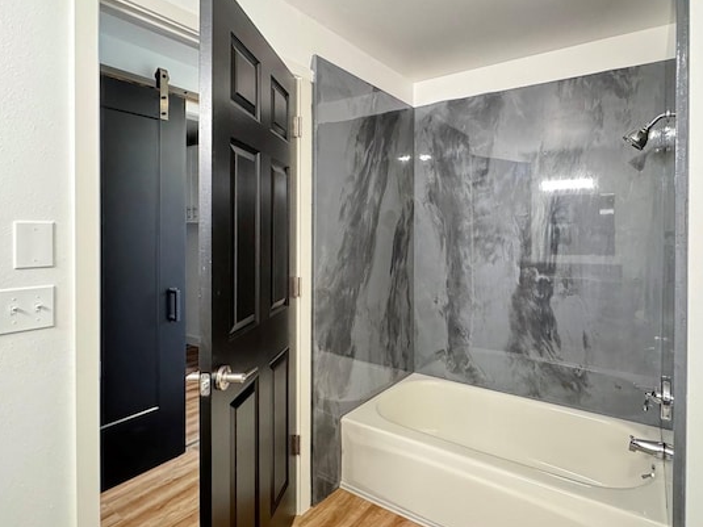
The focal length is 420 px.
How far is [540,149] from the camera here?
2.38 metres

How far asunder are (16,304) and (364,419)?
1.60 m

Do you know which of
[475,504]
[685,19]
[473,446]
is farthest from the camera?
[473,446]

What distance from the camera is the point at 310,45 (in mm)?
2031

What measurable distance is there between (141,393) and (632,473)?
2576 mm

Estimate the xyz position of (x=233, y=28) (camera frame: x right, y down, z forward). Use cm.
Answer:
(-35, -71, 125)

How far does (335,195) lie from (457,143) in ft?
3.31

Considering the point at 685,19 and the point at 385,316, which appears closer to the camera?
the point at 685,19

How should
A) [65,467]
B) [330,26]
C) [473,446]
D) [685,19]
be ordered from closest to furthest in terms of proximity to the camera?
1. [685,19]
2. [65,467]
3. [330,26]
4. [473,446]

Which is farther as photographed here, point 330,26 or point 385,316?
point 385,316

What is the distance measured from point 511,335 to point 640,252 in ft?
2.69

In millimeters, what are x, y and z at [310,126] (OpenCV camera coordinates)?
(-193, -654, 1997)

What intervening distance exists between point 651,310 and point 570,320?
1.25ft

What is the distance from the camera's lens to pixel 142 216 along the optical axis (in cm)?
234

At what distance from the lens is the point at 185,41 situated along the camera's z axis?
1541 mm

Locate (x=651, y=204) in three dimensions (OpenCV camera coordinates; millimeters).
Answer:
(1511, -299, 2079)

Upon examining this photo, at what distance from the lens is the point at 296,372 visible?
6.60 ft

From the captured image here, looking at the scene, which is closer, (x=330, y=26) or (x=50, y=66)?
(x=50, y=66)

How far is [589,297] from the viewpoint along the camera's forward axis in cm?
228

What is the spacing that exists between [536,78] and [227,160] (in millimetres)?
2010

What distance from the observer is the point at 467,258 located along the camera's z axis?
2.69m

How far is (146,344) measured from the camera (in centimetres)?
240

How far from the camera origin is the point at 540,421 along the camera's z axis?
2.35m
